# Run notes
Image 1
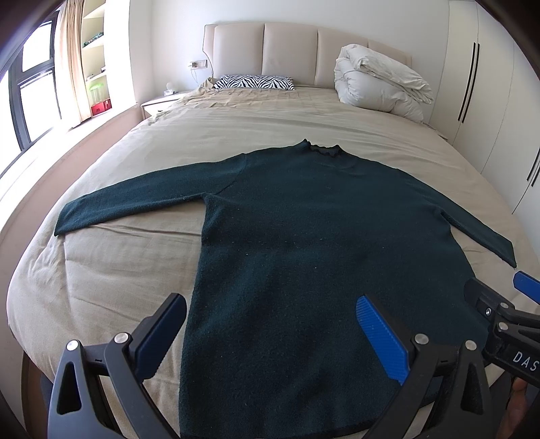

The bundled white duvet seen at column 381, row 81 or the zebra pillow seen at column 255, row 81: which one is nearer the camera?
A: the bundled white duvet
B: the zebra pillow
A
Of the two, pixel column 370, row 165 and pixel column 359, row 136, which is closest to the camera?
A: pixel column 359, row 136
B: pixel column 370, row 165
B
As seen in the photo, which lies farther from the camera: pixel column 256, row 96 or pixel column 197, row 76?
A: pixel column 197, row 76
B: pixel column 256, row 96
A
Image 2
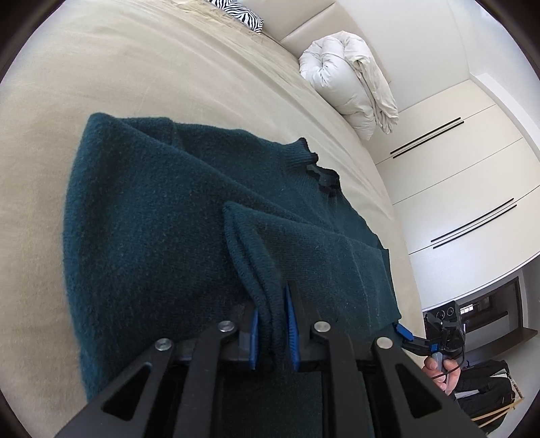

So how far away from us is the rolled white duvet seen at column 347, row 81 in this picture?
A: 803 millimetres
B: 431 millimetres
A
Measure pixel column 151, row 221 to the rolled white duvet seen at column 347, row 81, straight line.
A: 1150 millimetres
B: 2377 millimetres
A
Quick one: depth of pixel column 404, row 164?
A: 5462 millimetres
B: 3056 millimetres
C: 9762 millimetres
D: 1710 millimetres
D
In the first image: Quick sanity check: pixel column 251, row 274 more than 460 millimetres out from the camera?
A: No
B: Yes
A
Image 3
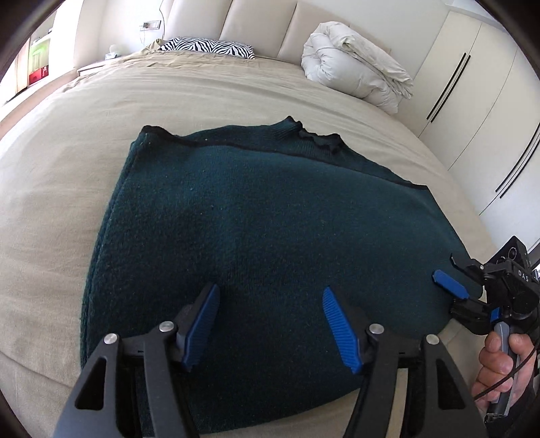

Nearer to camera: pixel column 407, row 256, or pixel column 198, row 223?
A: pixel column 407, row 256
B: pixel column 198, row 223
B
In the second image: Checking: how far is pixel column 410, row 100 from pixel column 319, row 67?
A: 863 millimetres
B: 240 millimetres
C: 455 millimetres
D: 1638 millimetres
D
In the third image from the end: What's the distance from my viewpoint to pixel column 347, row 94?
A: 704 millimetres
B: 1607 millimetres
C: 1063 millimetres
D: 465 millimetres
C
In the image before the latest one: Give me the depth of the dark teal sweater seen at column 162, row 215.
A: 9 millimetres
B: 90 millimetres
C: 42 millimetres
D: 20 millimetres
B
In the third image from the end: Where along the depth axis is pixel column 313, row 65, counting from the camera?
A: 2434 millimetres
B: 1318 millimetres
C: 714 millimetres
B
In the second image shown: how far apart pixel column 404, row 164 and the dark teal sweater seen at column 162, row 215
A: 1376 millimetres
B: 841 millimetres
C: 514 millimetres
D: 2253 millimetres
D
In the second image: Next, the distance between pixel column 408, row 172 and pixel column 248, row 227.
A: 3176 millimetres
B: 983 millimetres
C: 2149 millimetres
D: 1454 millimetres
C
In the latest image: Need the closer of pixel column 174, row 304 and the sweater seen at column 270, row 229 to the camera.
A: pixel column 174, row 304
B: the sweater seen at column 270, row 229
A
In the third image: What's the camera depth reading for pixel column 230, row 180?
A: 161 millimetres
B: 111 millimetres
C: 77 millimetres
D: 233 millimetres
A
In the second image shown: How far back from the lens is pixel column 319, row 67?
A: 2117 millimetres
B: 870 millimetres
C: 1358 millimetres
B
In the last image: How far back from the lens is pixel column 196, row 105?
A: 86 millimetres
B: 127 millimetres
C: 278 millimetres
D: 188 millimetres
C
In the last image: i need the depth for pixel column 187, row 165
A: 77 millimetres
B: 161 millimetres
B
